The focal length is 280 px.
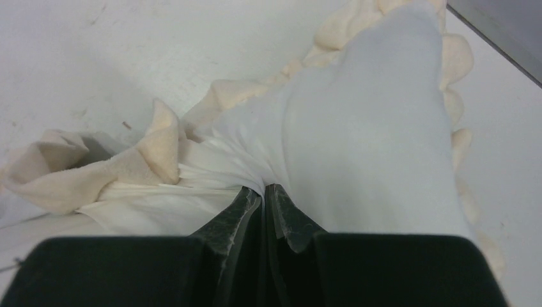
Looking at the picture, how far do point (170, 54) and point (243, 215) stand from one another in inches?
11.05

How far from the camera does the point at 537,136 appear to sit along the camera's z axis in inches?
13.84

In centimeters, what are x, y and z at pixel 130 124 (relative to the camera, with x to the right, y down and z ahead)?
(-15.7, -3.3, 31.4)

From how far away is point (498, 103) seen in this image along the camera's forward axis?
34.8 centimetres

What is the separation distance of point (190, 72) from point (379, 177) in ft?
0.76

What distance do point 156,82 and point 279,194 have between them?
0.26 m

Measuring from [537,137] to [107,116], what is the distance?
530 millimetres

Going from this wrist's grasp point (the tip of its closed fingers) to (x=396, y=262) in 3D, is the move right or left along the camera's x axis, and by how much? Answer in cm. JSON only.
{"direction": "right", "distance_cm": 1.8}

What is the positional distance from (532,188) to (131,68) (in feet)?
1.69

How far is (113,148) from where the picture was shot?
31.3cm

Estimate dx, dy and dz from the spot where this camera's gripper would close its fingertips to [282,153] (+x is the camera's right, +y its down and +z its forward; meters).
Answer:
(0.013, -0.018, 0.059)

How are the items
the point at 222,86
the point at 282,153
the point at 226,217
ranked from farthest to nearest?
the point at 222,86 > the point at 282,153 > the point at 226,217

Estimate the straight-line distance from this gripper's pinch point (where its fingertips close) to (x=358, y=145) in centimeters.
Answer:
11.4

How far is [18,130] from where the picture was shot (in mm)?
307

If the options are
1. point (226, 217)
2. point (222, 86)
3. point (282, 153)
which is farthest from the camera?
point (222, 86)

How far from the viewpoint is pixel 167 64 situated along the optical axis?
0.32 meters

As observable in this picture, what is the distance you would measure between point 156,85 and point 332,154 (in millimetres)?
217

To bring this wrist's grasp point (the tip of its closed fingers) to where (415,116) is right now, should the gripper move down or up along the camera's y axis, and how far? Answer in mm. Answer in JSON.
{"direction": "up", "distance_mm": 52}

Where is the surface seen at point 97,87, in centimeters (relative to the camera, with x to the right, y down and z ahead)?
(-19.4, -7.4, 31.2)

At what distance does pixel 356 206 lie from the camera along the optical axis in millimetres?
231

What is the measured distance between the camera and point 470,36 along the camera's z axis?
347 millimetres

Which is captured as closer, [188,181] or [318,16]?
[188,181]

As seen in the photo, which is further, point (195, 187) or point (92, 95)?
point (92, 95)

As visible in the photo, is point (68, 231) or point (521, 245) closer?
point (68, 231)

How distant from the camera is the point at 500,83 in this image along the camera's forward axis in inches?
13.72

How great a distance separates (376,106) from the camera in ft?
0.79

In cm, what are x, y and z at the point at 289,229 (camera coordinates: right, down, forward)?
(0.6, 2.3, 8.2)
